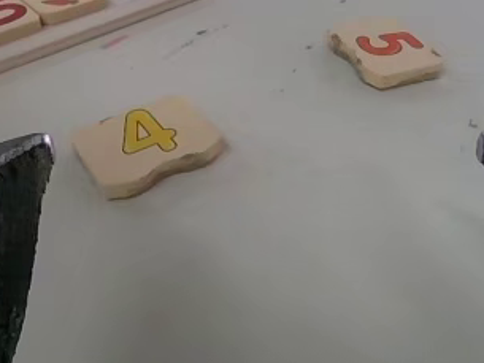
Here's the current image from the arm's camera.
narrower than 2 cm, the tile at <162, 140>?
nope

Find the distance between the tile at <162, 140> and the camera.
17.0 cm

